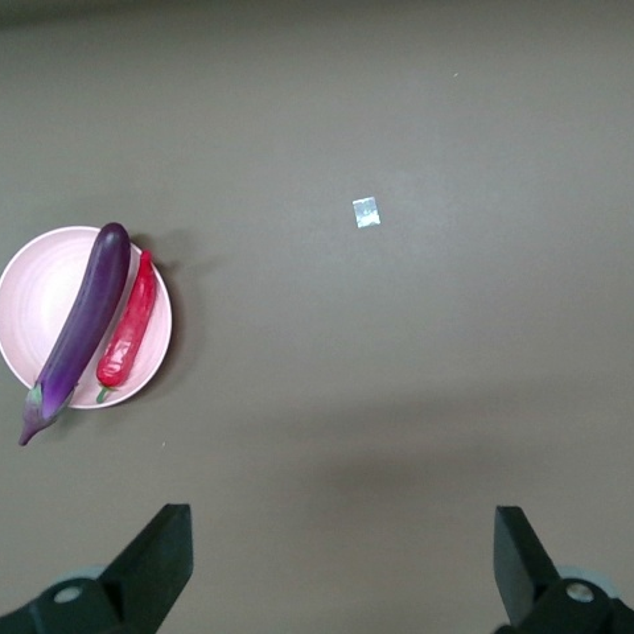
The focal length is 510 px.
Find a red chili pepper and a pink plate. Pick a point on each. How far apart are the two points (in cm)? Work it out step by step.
Red chili pepper: pixel (116, 362), depth ~ 54.0 cm
Pink plate: pixel (40, 280), depth ~ 56.6 cm
Gap across the image ~ 13.4 cm
Depth gap = 56.6 - 54.0 = 2.6 cm
Straight-line distance = sqrt(gap across the image**2 + depth gap**2) = sqrt(13.4**2 + 2.6**2) = 13.6 cm
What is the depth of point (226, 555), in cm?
58.5
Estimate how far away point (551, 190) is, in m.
0.547
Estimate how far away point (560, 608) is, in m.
0.099
